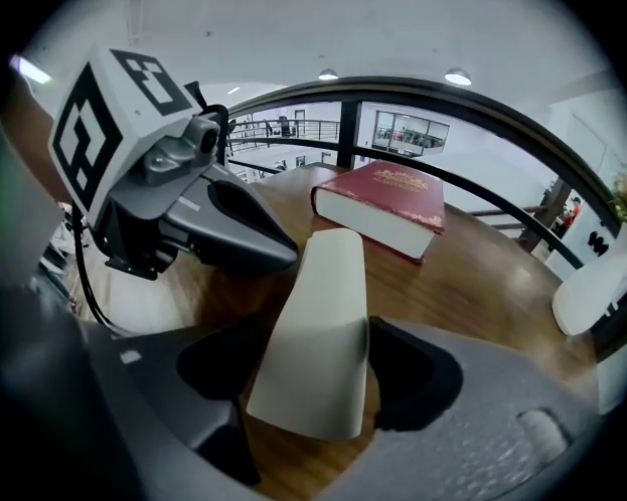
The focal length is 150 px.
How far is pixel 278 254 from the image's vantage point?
0.111 meters

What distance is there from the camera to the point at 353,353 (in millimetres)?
74

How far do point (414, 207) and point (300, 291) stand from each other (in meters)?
0.164

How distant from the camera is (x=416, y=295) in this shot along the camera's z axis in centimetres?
13.7

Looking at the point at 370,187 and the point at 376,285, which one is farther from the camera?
the point at 370,187

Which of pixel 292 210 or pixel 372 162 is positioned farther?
pixel 372 162

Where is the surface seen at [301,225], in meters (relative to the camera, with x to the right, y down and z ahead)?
(-0.017, -0.035, 0.214)

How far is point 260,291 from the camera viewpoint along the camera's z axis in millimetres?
139

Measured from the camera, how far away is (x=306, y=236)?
19.7 cm

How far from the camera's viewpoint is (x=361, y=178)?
0.767 ft

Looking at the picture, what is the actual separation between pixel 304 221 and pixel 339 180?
83 millimetres

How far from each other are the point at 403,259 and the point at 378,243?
0.118ft

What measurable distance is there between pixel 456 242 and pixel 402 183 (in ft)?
0.443

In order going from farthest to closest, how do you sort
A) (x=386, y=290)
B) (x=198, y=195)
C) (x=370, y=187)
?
1. (x=370, y=187)
2. (x=386, y=290)
3. (x=198, y=195)

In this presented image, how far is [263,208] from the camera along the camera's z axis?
0.416ft

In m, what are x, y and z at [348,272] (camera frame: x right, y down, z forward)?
(0.025, 0.016, 0.107)

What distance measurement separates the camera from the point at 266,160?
3772 mm
